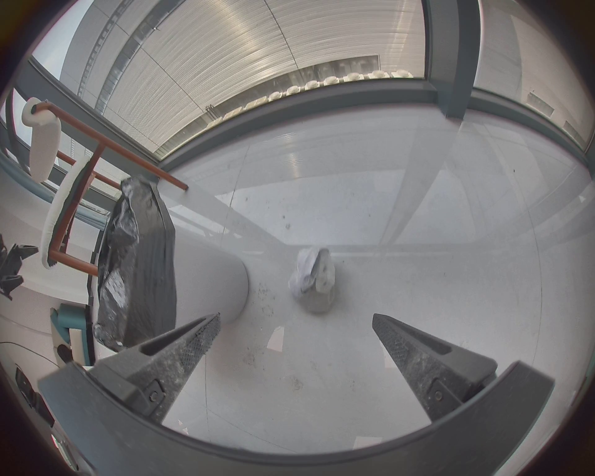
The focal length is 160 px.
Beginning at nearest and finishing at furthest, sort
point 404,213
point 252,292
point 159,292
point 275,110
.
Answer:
point 159,292 < point 404,213 < point 252,292 < point 275,110

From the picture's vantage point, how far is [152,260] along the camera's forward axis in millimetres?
133

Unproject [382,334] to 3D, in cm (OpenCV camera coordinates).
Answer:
(5.1, 5.7, 8.0)

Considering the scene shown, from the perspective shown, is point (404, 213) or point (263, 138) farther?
point (263, 138)

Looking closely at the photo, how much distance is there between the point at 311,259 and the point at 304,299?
0.231 feet

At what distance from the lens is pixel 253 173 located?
44.5 cm

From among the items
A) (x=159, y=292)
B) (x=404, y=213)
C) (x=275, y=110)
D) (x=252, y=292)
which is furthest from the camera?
(x=275, y=110)

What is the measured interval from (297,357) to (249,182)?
0.449 m

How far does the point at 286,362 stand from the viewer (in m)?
0.259

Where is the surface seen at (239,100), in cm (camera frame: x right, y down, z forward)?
(-21.3, -51.4, 46.7)

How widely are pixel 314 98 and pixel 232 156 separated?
0.339 m

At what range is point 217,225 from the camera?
434mm

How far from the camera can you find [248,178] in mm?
447

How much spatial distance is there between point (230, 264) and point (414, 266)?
337 millimetres

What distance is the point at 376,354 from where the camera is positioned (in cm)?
21.3

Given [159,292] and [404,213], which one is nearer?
[159,292]

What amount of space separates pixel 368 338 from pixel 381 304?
0.203 feet

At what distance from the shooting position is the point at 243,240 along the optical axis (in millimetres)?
382

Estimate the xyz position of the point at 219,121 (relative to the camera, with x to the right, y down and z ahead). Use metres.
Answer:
(-0.325, -0.493, 0.548)

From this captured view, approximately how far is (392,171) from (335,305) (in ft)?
0.977

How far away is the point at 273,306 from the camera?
304 mm

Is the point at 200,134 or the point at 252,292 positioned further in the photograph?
the point at 200,134

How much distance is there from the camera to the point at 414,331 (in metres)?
0.061
